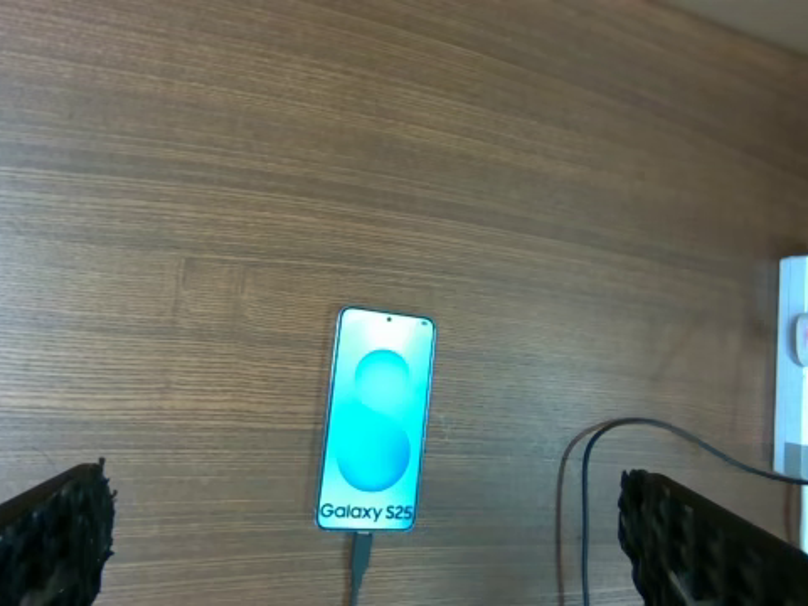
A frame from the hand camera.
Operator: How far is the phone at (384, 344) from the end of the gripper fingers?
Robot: 277 mm
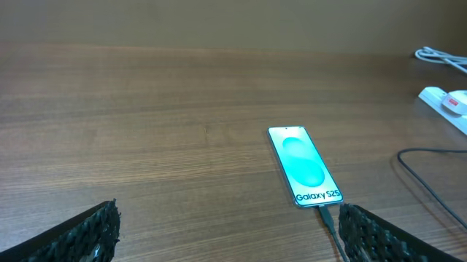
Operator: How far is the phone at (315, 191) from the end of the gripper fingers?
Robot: 255 mm
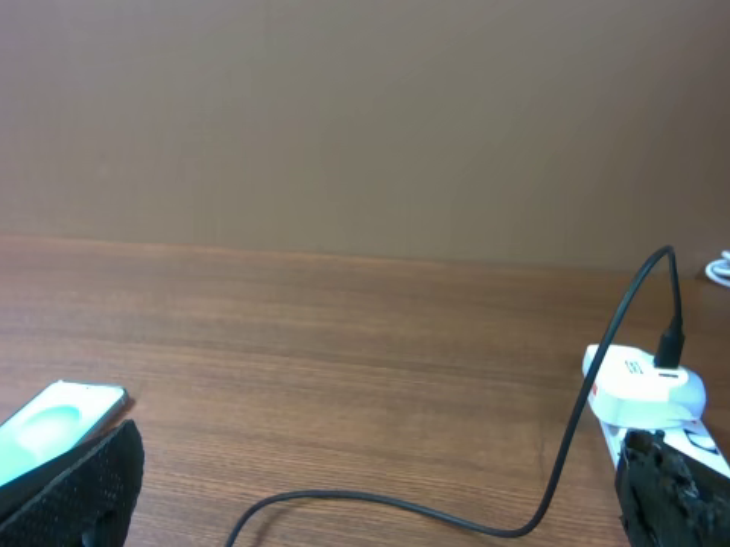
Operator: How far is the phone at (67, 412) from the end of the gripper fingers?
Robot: 361 mm
